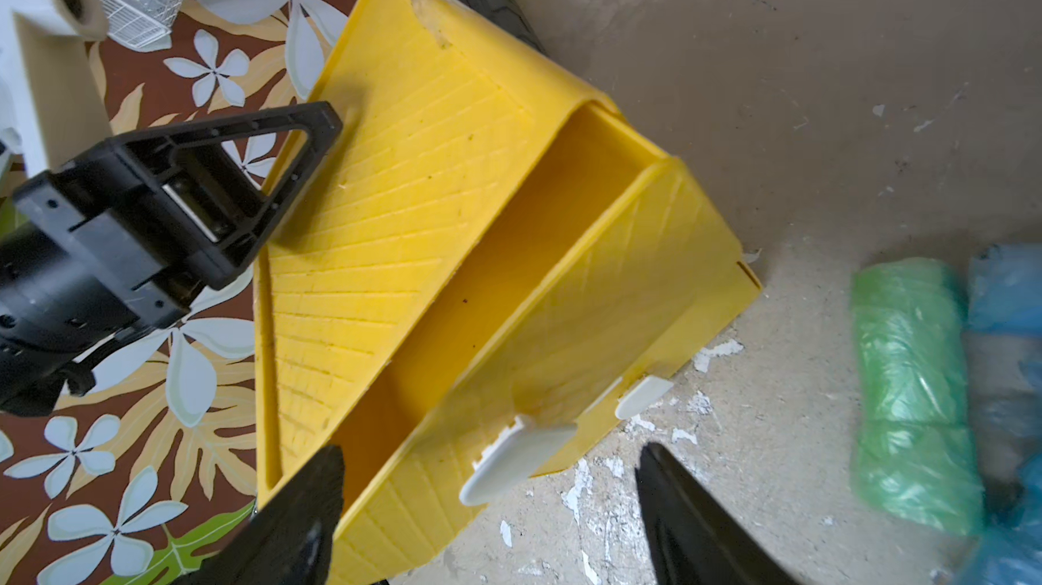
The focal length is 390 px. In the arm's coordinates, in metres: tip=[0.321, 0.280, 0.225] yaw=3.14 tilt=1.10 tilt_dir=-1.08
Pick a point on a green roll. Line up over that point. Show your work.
Green roll: at (913, 469)
Where the gripper would land: (728, 452)
Gap right in the image ≈ 0.078 m
Gap up in the image ≈ -0.005 m
Image right, in the arm's axes = (cos(yaw), sin(yaw)) = (cos(3.14), sin(3.14)) = (-1.000, 0.002)
Image up, in the arm's axes = (-sin(yaw), cos(yaw)) = (-0.002, -1.000)
Move = gap right · image right + gap up · image up = 0.078 · (-1.000, 0.002) + (-0.005) · (-0.002, -1.000) = (-0.078, 0.005) m
Goal = tip + move = (0.321, 0.280) + (-0.078, 0.005) = (0.243, 0.285) m
Distance to move = √((-0.078)² + 0.005²) = 0.078 m
Lined up to begin with (within 0.02 m)? 0.078 ≥ 0.02, so no
